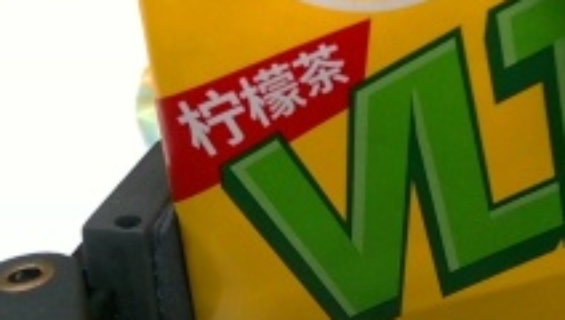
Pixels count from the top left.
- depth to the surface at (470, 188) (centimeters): 6.0
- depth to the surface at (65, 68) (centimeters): 32.8
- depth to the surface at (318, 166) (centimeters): 6.1
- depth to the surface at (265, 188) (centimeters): 6.3
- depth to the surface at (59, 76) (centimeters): 32.2
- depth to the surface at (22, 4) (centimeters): 37.9
